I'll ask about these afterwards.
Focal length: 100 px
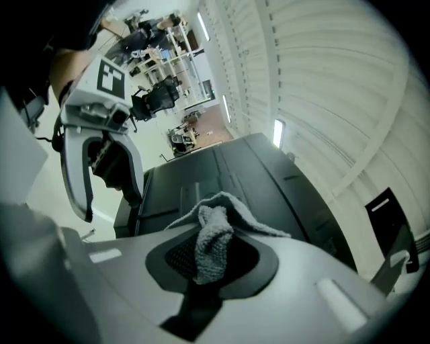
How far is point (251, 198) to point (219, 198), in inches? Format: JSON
{"answer_in": 6.6}
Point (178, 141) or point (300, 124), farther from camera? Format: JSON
{"answer": "point (178, 141)"}
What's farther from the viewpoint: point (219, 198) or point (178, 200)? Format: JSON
{"answer": "point (178, 200)"}
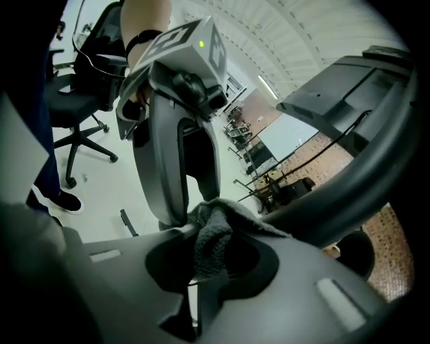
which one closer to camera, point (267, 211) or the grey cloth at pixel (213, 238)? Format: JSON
{"answer": "grey cloth at pixel (213, 238)"}
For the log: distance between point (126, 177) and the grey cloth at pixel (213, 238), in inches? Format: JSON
{"answer_in": 37.9}
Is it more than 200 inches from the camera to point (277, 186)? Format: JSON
{"answer": false}
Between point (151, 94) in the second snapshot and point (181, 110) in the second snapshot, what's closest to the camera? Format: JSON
{"answer": "point (151, 94) in the second snapshot"}
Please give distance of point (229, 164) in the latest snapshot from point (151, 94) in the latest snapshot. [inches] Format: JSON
{"answer_in": 94.3}
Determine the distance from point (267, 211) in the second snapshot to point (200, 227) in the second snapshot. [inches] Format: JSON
{"answer_in": 106.4}
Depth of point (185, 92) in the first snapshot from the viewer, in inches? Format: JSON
{"answer_in": 134.4}
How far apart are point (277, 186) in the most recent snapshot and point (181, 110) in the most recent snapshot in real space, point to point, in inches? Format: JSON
{"answer_in": 94.7}
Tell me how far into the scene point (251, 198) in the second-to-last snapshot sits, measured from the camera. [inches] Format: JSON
{"answer_in": 9.9}
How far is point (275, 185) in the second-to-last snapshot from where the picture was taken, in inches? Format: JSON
{"answer_in": 10.1}
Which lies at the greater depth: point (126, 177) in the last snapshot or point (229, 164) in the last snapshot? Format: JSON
{"answer": "point (229, 164) in the last snapshot"}
